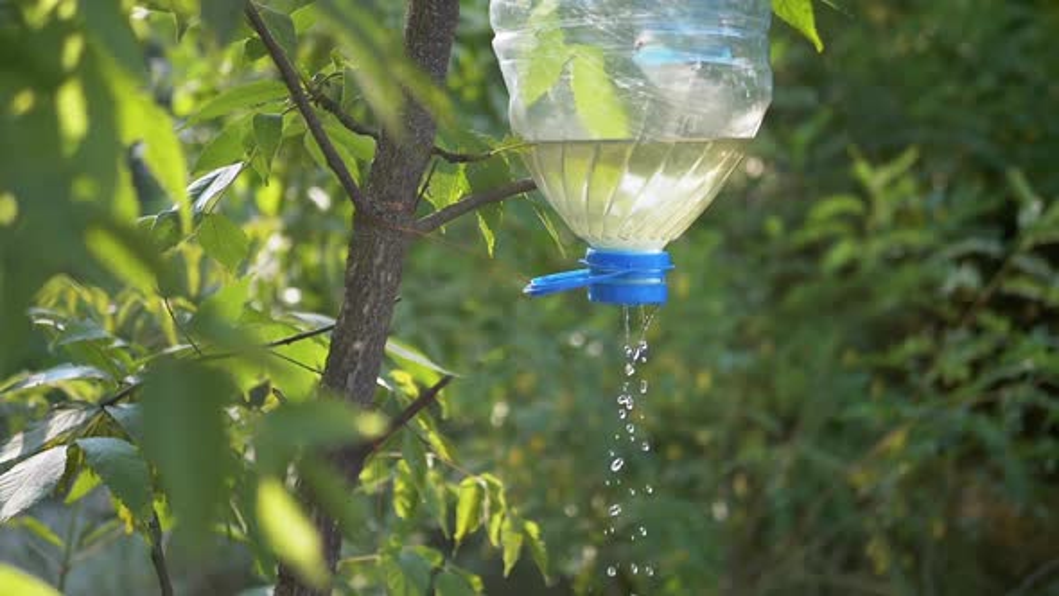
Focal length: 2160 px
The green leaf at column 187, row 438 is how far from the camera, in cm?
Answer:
75.1 cm
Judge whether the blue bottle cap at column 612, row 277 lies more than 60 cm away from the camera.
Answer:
yes
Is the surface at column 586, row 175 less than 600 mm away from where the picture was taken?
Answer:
no
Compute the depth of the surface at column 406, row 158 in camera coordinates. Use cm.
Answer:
121.6 cm
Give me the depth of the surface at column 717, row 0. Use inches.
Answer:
52.6 in
